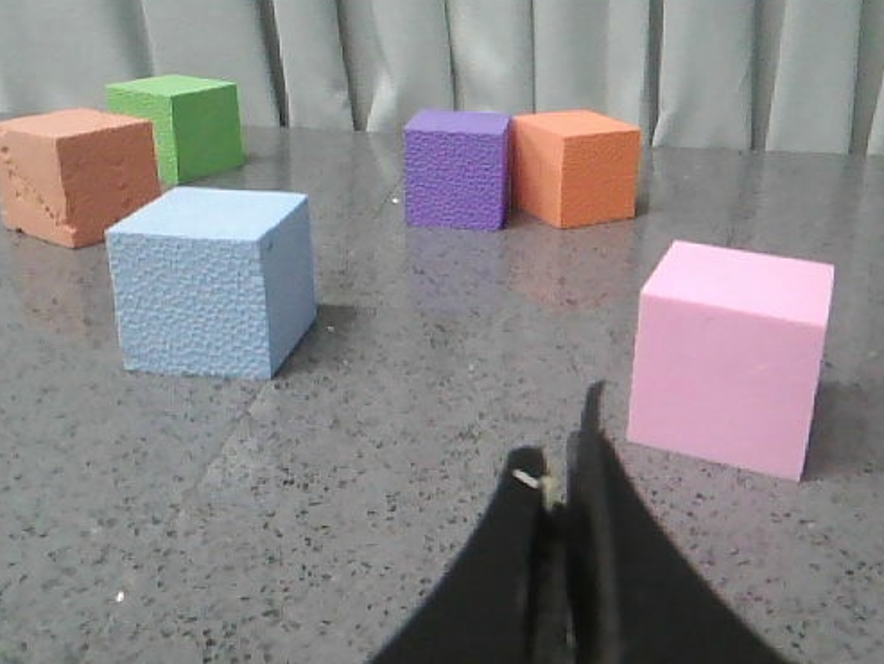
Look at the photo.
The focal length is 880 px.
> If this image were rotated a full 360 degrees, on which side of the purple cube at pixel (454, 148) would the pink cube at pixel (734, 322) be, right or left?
Right.
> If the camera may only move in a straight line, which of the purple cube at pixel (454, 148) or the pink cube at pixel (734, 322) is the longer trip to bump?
The purple cube.
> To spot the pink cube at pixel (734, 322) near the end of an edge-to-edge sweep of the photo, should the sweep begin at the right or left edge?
Left.
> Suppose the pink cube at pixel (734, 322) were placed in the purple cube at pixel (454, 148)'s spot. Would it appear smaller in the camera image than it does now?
Yes.
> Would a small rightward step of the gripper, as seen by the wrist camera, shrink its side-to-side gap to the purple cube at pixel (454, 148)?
No.
